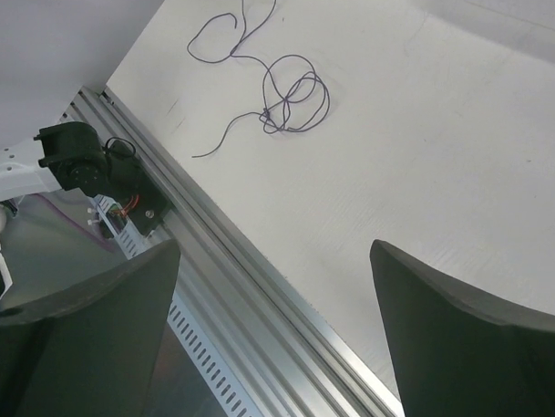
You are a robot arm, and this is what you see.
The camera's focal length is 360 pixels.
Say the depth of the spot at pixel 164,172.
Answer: Approx. 56.9 centimeters.
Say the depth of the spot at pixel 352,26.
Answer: Approx. 47.8 centimeters.
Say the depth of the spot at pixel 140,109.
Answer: Approx. 63.7 centimeters.
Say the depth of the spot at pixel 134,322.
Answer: Approx. 10.2 centimeters.
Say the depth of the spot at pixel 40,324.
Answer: Approx. 6.3 centimeters.
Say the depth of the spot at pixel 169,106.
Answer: Approx. 60.2 centimeters.
